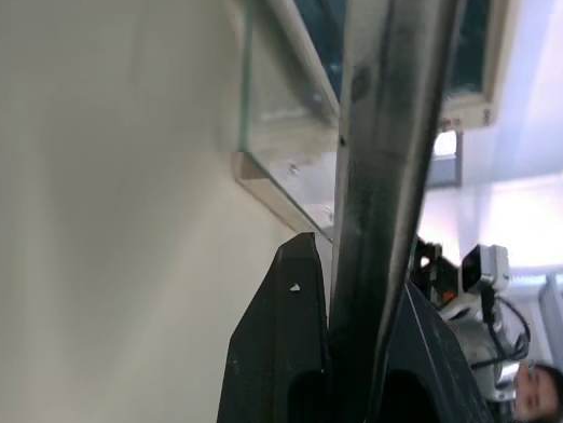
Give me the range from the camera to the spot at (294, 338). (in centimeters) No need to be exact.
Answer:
Around 6 cm
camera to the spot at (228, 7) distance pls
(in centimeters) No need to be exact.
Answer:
Around 28 cm
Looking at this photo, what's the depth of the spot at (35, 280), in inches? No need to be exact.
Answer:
Around 5 in
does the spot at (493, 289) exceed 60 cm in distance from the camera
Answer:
No
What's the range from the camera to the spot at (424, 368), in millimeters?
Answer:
Around 61 mm
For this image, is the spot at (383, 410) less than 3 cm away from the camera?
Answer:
No
